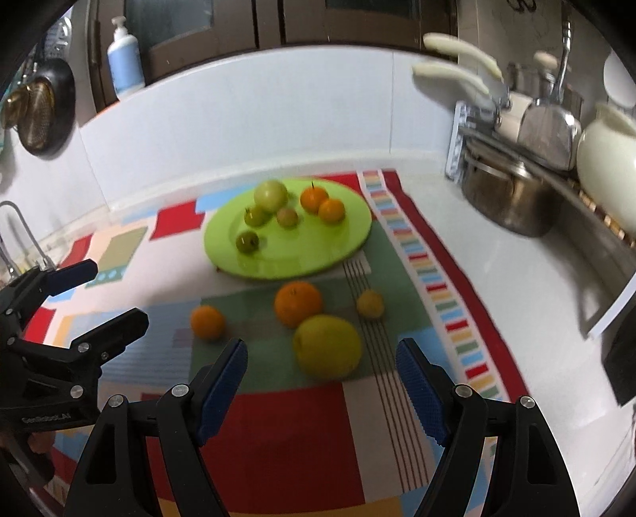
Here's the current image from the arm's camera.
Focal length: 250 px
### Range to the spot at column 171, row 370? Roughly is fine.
~0.19 m

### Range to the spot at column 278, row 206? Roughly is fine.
~0.32 m

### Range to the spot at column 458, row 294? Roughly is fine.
~0.23 m

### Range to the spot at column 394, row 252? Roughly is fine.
~0.28 m

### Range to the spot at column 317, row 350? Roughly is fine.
~0.16 m

